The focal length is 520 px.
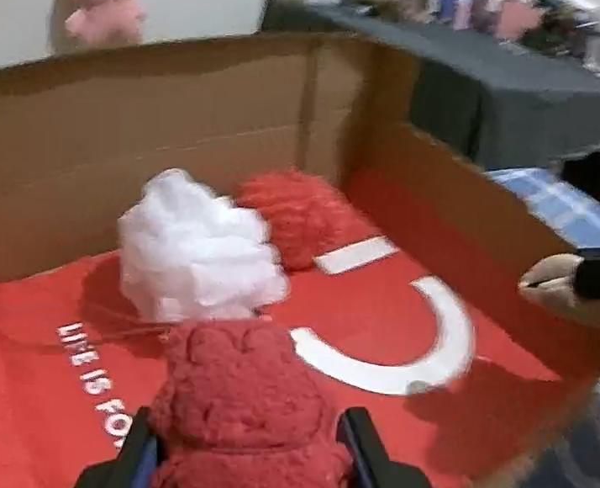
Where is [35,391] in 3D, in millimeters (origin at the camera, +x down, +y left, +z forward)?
(73, 133, 227)

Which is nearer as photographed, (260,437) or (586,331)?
(260,437)

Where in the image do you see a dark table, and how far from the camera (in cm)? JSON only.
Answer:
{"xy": [503, 87], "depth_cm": 81.0}

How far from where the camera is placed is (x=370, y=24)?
1.051m

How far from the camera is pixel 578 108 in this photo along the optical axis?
100.8 cm

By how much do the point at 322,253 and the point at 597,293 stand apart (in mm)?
183

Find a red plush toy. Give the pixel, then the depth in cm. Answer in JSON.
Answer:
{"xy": [243, 465], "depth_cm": 8.7}

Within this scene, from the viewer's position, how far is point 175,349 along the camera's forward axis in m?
0.118

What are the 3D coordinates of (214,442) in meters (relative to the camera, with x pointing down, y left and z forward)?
(0.037, 0.016, 0.090)

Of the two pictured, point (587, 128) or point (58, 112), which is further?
point (587, 128)

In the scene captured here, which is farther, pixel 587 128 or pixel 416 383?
pixel 587 128

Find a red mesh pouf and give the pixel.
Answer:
[302, 213]

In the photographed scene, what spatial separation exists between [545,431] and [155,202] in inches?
9.17

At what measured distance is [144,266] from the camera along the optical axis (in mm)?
255

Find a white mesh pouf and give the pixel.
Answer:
(197, 255)

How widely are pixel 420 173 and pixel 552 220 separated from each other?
196 millimetres

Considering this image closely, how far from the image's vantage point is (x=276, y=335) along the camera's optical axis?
0.120 m

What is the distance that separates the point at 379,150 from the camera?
1.387 feet

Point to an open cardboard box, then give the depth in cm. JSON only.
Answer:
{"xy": [117, 120], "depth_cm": 28.9}

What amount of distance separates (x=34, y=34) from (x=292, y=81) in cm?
86.4

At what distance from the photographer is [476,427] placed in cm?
26.1

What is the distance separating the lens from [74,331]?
27.2cm
